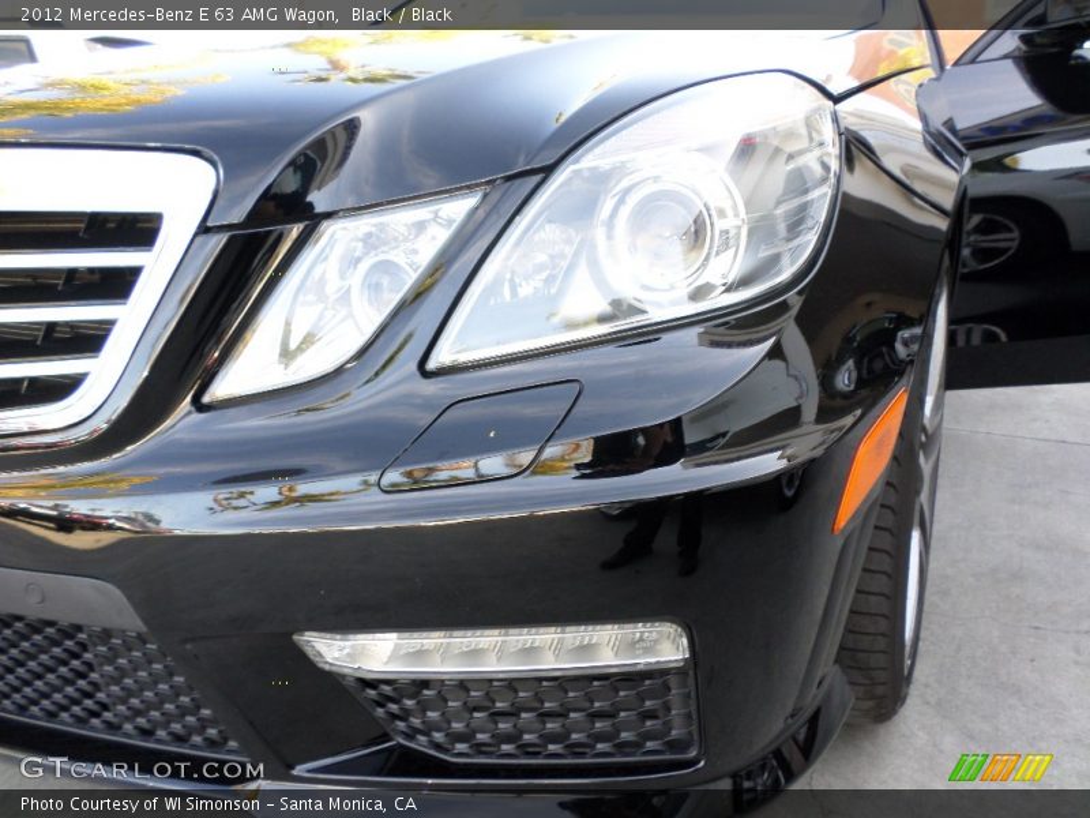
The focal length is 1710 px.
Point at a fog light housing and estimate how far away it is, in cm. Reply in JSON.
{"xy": [502, 652], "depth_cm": 147.7}
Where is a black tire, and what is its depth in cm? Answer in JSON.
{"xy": [898, 554], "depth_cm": 176.4}
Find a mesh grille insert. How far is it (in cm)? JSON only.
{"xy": [541, 716], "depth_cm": 151.9}
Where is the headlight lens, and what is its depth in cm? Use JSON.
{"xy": [660, 221], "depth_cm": 150.8}
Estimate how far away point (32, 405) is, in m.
1.57
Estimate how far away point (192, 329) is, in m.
1.51
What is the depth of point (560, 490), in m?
1.41
